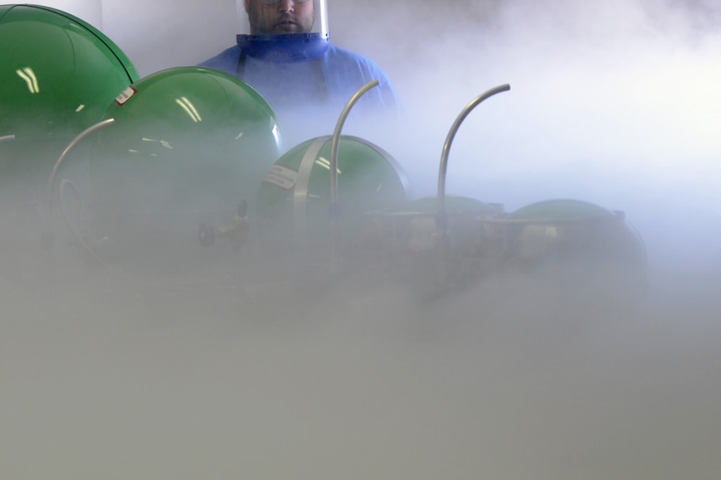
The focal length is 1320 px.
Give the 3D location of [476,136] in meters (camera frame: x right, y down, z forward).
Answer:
(0.42, -0.38, 4.80)

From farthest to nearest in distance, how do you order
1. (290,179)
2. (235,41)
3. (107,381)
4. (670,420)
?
(235,41) > (290,179) > (107,381) > (670,420)

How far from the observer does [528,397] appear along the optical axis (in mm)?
2094

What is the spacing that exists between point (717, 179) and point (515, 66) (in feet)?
6.65

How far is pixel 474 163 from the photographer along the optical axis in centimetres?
431

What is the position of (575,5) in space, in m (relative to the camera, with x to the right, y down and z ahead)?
(0.93, -1.02, 5.62)

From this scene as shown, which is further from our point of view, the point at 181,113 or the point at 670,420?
the point at 181,113

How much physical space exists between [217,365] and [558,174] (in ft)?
6.27

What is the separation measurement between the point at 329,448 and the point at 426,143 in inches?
108

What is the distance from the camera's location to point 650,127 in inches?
186

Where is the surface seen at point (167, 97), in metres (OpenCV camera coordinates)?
(-0.45, -0.34, 3.14)

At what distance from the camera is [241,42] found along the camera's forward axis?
4.28 meters

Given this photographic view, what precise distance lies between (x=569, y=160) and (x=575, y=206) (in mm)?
1547

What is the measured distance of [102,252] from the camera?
305 centimetres

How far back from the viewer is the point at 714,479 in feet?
5.76

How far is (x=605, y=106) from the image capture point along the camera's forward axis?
16.9 feet

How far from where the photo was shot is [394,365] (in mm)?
2288

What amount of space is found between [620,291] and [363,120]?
1.70 metres

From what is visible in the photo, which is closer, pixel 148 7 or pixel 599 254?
pixel 599 254

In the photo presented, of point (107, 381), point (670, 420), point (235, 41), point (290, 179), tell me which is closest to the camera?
point (670, 420)

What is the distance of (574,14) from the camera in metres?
5.63

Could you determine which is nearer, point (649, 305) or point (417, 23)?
point (649, 305)

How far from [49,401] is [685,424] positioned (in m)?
1.05
